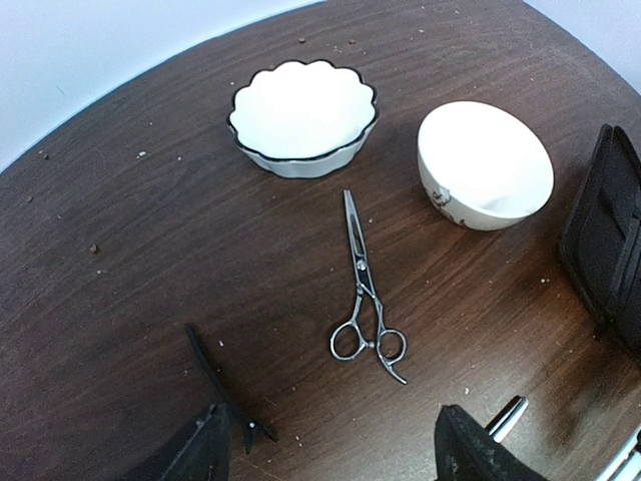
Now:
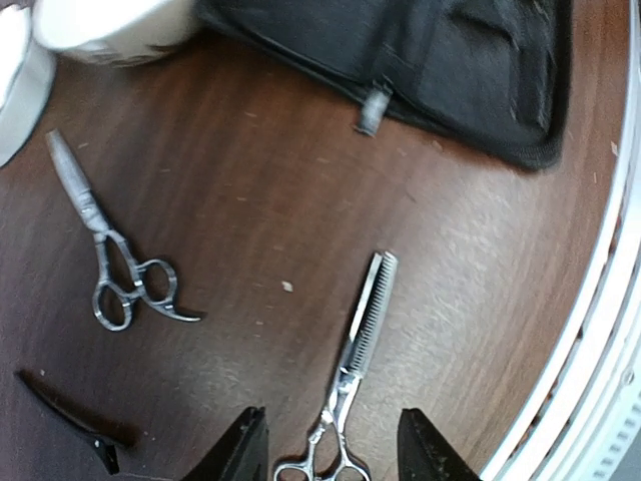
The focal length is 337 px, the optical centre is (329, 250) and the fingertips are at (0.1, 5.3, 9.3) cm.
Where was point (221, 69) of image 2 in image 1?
[481, 248]
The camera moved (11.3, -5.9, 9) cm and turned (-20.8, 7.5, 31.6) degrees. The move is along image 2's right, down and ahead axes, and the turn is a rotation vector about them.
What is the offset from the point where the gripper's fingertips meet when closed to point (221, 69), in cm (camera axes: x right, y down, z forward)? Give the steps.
In image 1: (481, 248)
Lens distortion: too large to triangulate
Depth by eye ≈ 16.9 cm
Right of the camera ≈ -6.2 cm
Down from the camera ≈ -10.4 cm
Offset = (right, down, depth) - fingertips = (-6.2, -10.4, 16.9) - (0.1, 5.3, 9.3) = (-6.3, -15.7, 7.6) cm
Between the fingers? no
